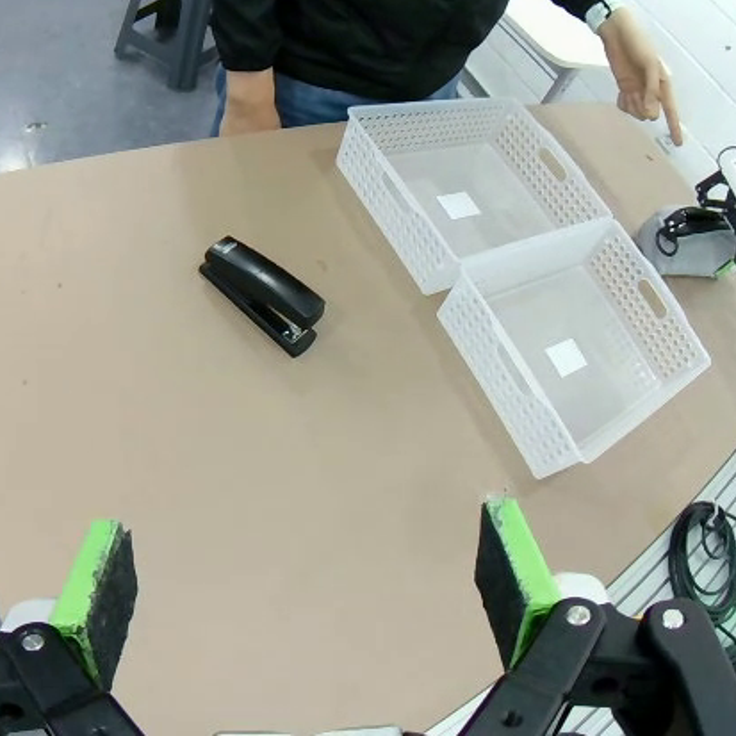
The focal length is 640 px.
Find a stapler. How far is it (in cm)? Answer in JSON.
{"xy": [259, 296], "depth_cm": 54.1}
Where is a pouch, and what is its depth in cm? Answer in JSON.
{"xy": [690, 237], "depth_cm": 74.8}
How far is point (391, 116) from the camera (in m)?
0.686
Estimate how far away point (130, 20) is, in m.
1.856
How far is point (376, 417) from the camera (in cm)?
55.3
